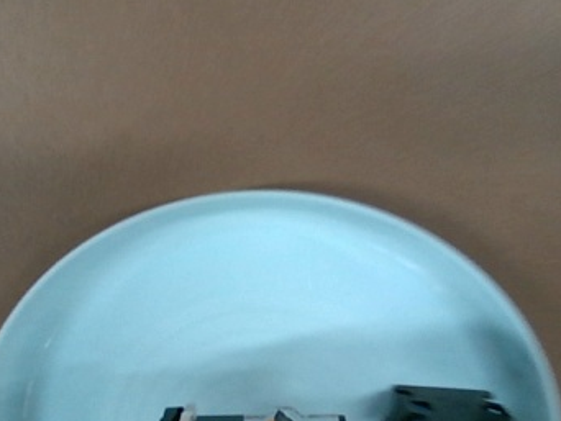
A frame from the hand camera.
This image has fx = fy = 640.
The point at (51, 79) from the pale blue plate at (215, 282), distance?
77 mm
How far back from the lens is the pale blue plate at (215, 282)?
193 mm
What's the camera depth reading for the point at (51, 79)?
185 mm
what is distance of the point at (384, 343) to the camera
199 mm
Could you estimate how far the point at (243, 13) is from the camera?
183 mm
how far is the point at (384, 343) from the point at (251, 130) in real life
78 mm
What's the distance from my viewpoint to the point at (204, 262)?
192 mm
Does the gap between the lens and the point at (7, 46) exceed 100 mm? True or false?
True
